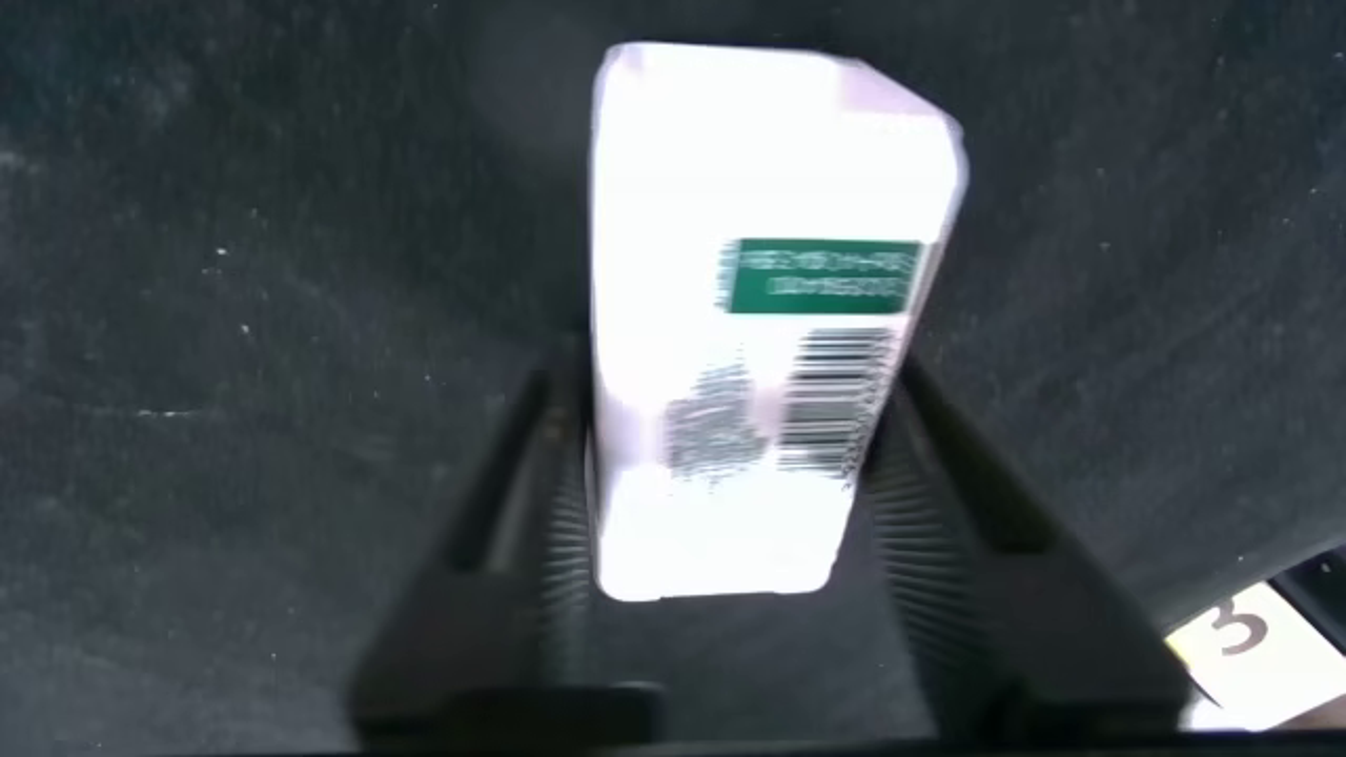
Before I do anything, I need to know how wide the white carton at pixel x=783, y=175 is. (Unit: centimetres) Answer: 4.0 centimetres
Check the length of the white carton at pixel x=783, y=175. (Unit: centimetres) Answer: 8.3 centimetres
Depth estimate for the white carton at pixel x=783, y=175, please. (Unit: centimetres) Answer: 7.4 centimetres
